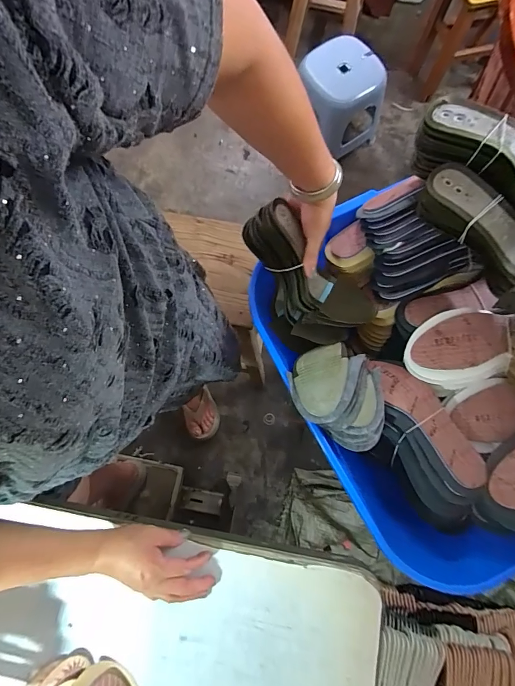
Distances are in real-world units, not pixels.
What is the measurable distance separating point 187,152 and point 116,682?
5.464ft

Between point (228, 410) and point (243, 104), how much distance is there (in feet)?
3.549

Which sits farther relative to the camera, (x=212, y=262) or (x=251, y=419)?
(x=251, y=419)

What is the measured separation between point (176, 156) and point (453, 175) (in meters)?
1.387

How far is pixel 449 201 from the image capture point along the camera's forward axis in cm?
46.8

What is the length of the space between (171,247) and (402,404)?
0.400 m

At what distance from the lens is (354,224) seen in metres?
0.624

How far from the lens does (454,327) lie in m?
0.546

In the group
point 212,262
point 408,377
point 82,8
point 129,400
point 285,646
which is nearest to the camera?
point 82,8

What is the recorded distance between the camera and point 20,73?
4.35 inches

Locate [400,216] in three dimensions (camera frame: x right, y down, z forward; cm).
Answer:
(22.4, -19.8, 56.4)

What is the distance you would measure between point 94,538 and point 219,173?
1443 mm

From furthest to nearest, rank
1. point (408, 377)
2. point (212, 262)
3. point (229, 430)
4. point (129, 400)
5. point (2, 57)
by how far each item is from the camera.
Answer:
point (229, 430)
point (212, 262)
point (408, 377)
point (129, 400)
point (2, 57)

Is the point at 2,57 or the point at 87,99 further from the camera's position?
the point at 87,99

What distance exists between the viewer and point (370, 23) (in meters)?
1.661

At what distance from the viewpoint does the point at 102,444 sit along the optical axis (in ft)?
1.041

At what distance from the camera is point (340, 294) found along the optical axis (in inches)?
23.67

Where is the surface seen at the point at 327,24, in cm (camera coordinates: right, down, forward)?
(34.7, -157.3, 177.9)

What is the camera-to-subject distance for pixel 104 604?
1.634 ft

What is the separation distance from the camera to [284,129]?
350mm

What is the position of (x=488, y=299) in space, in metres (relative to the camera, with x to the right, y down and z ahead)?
(0.364, -0.068, 0.566)

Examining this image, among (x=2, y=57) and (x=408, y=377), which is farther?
(x=408, y=377)
